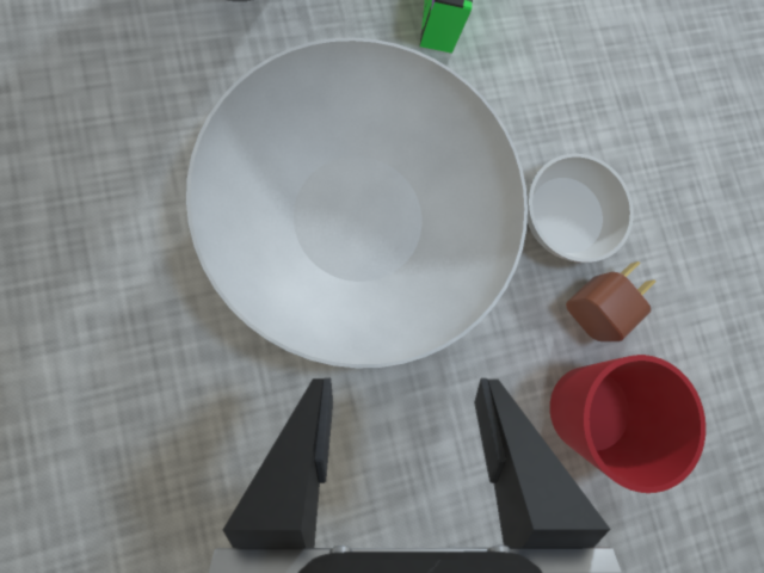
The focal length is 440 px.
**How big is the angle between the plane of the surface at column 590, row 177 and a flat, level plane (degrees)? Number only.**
62

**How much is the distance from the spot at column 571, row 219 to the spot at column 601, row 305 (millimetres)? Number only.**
56

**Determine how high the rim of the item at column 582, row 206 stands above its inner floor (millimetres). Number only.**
15

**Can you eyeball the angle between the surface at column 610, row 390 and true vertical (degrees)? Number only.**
90

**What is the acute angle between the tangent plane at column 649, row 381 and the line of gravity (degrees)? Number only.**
10

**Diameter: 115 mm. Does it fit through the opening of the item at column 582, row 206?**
nope

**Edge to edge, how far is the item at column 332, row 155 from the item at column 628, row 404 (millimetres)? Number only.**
55

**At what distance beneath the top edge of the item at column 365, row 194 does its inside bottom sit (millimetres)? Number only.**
36

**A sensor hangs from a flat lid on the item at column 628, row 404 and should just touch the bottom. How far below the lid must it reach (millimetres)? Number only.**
38

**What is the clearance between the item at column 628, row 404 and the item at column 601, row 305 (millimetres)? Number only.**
10

